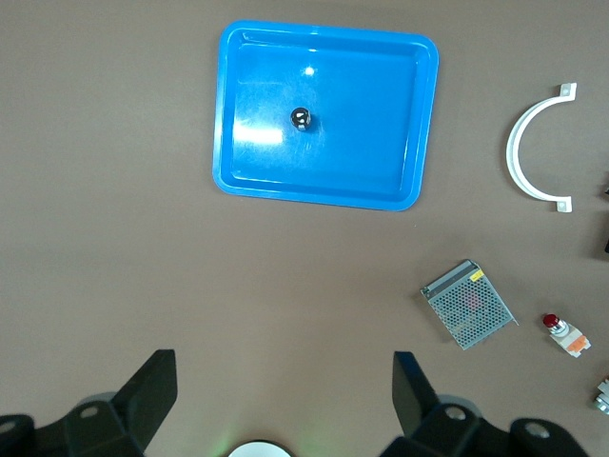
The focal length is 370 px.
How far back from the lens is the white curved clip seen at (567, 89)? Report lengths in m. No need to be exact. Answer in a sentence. The white curved clip seen at (567, 89) is at a depth of 0.56 m.
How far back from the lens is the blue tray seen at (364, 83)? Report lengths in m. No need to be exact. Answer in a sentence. The blue tray seen at (364, 83) is at a depth of 0.59 m.
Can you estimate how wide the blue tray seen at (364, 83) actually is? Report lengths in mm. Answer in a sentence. The blue tray seen at (364, 83) measures 330 mm across.
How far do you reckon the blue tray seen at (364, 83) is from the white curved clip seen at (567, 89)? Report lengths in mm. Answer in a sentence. The 3D distance between the blue tray seen at (364, 83) and the white curved clip seen at (567, 89) comes to 308 mm.
